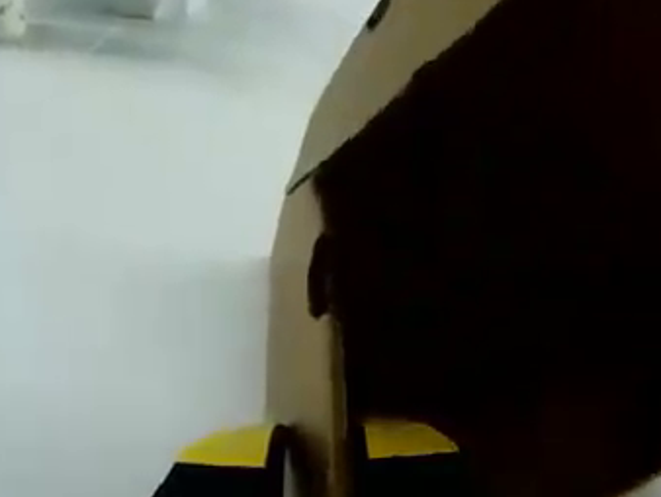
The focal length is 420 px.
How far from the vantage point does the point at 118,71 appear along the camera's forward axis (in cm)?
30.0

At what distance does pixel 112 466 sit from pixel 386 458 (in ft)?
0.379

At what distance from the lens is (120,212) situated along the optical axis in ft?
0.693

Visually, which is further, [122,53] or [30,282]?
[122,53]

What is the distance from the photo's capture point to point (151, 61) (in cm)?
32.3

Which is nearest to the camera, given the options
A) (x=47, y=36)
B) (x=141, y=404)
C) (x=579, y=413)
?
(x=141, y=404)

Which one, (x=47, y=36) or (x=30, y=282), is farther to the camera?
(x=47, y=36)

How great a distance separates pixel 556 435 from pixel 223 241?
21.4cm

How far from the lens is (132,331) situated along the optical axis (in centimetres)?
17.2

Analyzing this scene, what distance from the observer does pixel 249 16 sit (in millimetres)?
450

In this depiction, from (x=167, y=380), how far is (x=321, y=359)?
88 millimetres

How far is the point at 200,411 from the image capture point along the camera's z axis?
0.160m

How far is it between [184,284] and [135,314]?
0.097ft

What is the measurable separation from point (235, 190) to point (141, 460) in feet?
0.543

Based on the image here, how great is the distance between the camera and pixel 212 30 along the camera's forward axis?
0.396 m

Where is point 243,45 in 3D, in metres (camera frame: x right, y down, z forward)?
(-0.088, -0.210, 0.387)

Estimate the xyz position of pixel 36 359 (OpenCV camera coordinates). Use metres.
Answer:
(-0.130, 0.050, 0.146)

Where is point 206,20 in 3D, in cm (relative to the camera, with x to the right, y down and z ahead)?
(-14.0, -26.3, 41.1)

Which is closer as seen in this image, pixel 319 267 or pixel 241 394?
pixel 319 267

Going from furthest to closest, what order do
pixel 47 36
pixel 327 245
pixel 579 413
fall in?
1. pixel 47 36
2. pixel 579 413
3. pixel 327 245

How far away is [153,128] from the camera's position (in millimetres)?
265

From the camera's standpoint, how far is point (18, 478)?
111 mm

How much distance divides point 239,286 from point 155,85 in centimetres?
20.4
